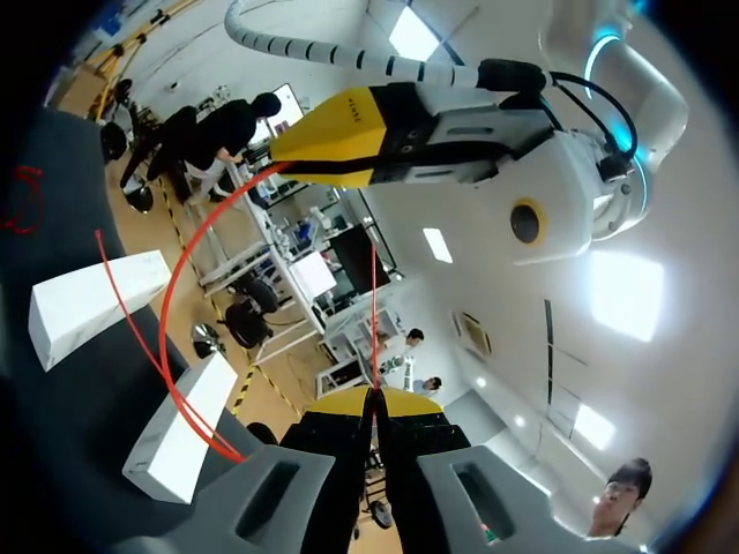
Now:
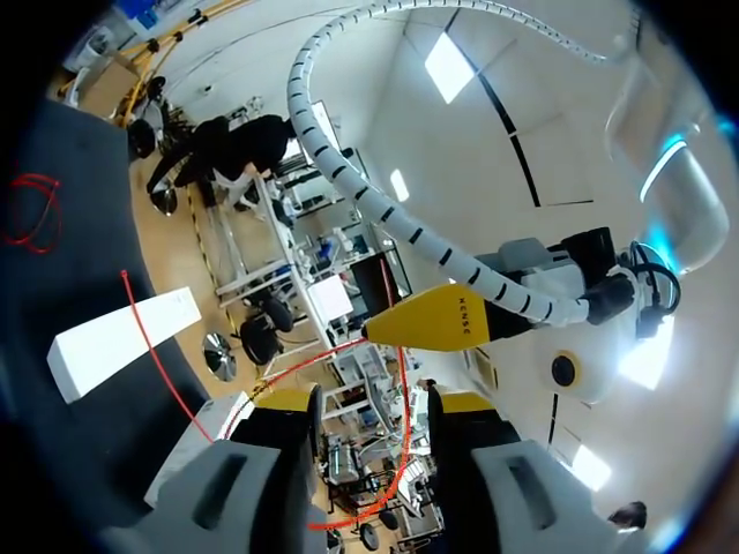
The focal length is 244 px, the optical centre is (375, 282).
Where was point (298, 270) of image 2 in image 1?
[277, 249]
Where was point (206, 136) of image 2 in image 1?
[175, 128]
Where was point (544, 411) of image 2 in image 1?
[539, 373]
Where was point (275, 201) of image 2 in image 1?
[249, 184]
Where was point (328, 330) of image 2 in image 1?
[314, 307]
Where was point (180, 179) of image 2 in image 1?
[152, 172]
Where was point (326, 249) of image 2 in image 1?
[305, 230]
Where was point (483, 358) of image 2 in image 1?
[473, 324]
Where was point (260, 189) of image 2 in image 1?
[233, 176]
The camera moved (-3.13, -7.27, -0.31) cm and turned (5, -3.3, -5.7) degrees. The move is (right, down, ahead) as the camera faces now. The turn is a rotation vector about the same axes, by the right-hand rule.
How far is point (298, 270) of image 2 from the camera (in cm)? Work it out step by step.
Same point in image 1: (277, 249)
Lens distortion: small
With the camera's turn undone = (277, 249) rotated by (-5, 3.3, 5.7) degrees = (296, 262)
Disparity in y = 262 − 270 = -8 px, too small to triangulate
Depth by eye ≈ 181.3 cm
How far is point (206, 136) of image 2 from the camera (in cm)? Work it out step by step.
Same point in image 1: (175, 128)
Lens distortion: too large to triangulate
Depth by eye ≈ 94.2 cm
